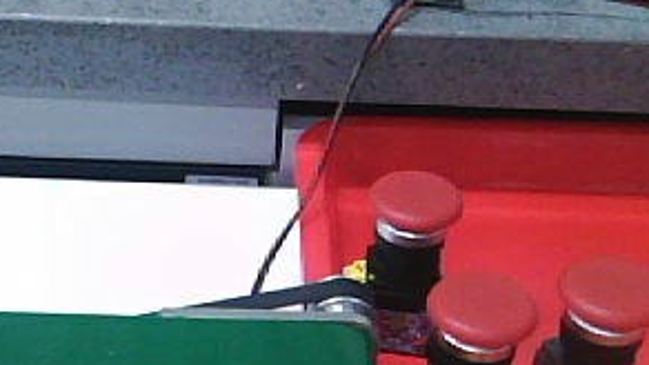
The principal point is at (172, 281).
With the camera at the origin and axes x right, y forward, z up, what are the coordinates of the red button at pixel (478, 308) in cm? [10.7, 38.5, -0.9]
